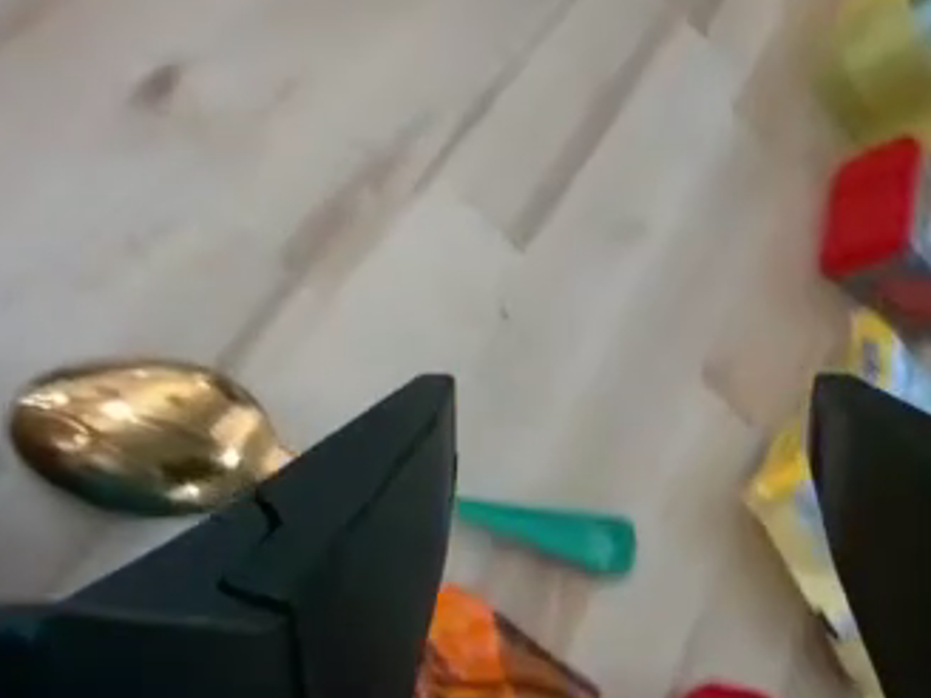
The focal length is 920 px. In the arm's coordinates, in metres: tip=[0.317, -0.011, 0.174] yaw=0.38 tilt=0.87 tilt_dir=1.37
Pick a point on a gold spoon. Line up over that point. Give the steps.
Gold spoon: at (143, 435)
Going straight down, the gripper lands at: (236, 509)
Gap right in the picture ≈ -0.030 m
Gap up in the picture ≈ 0.017 m
Picture right, in the arm's axes = (cos(yaw), sin(yaw)) = (cos(0.38), sin(0.38)) = (0.929, 0.371)
Picture up, in the arm's axes = (-sin(yaw), cos(yaw)) = (-0.371, 0.929)
Move = gap right × picture right + gap up × picture up = -0.030 × (0.929, 0.371) + 0.017 × (-0.371, 0.929) = (-0.034, 0.005) m
Target = tip + move = (0.317, -0.011) + (-0.034, 0.005) = (0.283, -0.006) m
Distance to move = √((-0.034)² + 0.005²) = 0.034 m
Already lined up (within 0.02 m)? 0.034 ≥ 0.02, so no
